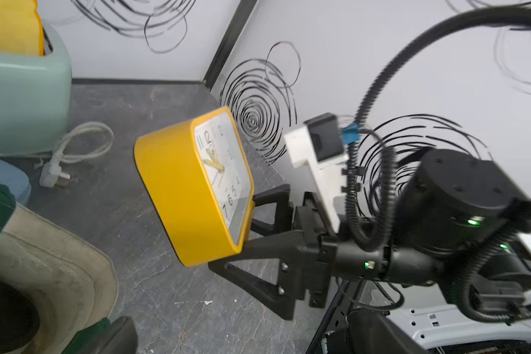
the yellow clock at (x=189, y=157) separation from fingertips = 104 millimeters
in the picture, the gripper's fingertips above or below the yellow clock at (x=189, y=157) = below
